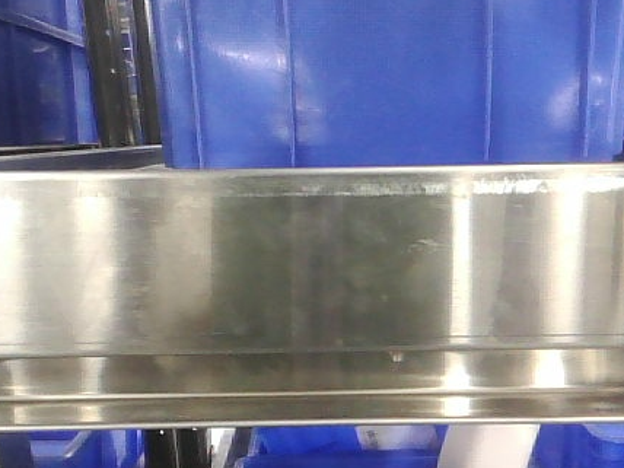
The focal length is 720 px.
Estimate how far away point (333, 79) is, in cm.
50.2
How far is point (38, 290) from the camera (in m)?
0.27
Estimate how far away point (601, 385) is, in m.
0.31
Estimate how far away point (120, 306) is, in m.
0.27
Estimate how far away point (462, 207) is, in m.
0.26
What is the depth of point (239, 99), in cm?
50.9
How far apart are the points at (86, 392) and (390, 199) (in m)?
0.15
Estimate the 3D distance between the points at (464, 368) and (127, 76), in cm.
83.7
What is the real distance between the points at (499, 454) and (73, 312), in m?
0.65
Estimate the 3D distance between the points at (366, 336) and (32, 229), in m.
0.13
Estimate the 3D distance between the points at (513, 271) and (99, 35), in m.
0.93
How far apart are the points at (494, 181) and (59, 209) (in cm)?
15.8
